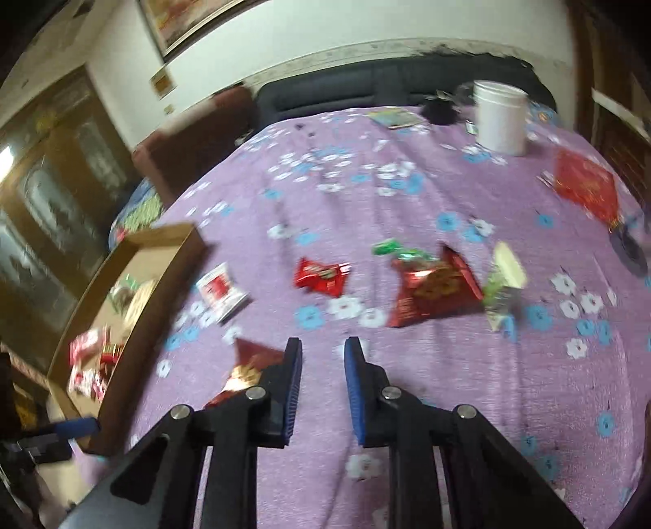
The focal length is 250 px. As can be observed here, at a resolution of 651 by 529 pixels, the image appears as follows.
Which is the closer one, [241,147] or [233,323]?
[233,323]

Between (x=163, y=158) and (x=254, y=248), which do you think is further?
(x=163, y=158)

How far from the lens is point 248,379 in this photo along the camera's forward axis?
0.150 meters

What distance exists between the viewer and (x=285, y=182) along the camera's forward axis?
1.147ft

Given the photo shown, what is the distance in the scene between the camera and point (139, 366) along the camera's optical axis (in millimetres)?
203

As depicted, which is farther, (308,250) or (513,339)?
(308,250)

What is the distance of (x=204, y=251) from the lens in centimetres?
30.2

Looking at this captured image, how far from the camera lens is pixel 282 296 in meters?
0.219

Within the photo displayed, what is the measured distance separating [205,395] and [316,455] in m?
0.104

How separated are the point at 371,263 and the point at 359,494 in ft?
0.586

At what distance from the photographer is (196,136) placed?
1.170 meters

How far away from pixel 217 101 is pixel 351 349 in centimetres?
178.5

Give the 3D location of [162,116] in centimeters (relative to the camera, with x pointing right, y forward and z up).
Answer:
(-165.6, 179.7, 171.1)

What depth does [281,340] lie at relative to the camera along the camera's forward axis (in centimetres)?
19.2

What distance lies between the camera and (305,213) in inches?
11.16

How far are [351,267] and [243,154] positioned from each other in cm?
45.7

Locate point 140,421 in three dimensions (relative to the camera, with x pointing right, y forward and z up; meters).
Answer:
(-0.176, 0.168, -0.137)

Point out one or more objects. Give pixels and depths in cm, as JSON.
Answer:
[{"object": "red packet", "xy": [248, 366], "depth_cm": 15.6}]
